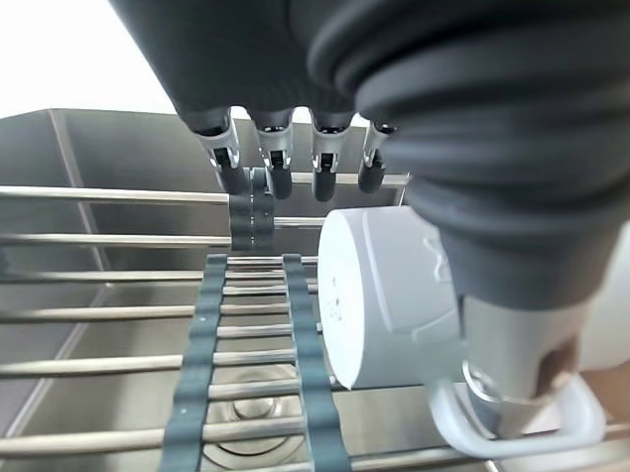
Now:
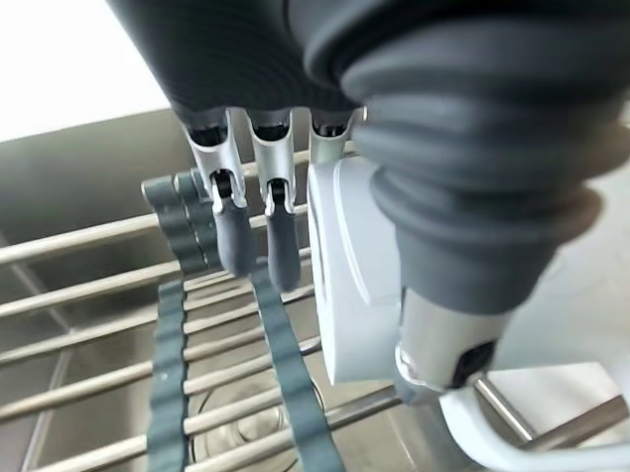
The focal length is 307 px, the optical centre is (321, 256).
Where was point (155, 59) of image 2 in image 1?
on the gripper
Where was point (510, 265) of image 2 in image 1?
on the gripper
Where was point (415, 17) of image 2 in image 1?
on the gripper
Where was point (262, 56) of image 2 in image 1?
on the gripper
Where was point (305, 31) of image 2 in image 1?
on the gripper
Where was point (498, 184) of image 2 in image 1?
on the gripper
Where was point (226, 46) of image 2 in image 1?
on the gripper
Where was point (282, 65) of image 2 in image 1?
on the gripper
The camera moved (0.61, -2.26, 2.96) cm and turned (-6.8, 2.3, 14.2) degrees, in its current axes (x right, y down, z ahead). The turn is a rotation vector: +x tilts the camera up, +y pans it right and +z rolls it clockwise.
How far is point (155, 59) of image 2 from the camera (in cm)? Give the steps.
Match in image 1: it moves with the camera, so can't triangulate
Depth ≈ 6.4 cm
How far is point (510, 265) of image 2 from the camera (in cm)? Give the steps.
Match in image 1: it moves with the camera, so can't triangulate
Depth ≈ 5.2 cm
